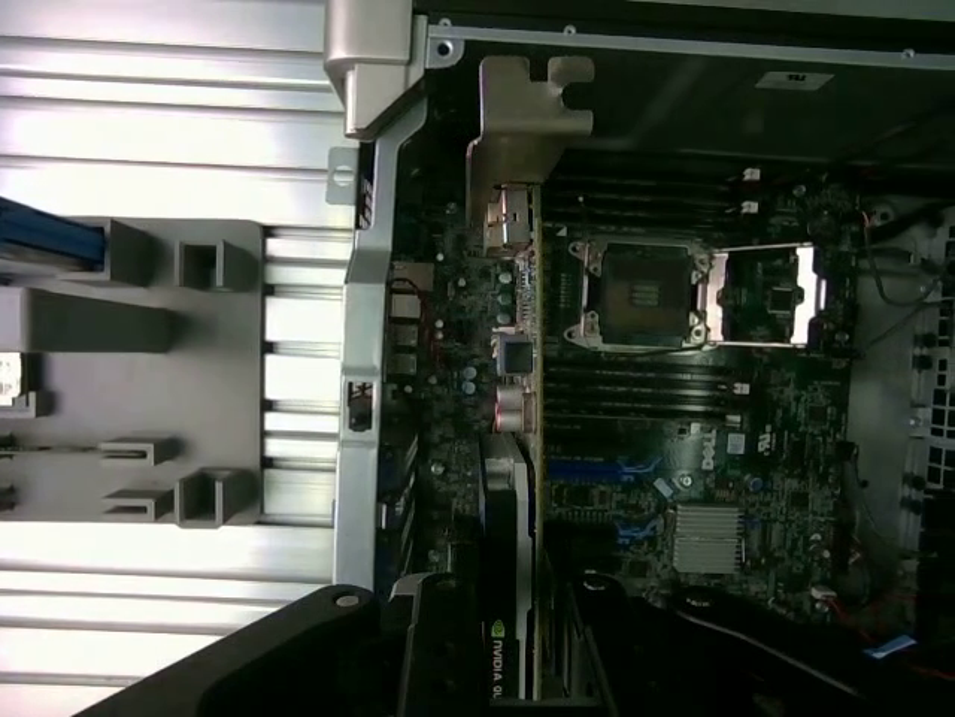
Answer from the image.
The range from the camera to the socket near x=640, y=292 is 383 millimetres.
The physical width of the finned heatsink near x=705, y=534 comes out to 46 millimetres.
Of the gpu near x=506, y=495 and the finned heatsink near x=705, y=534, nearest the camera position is the gpu.
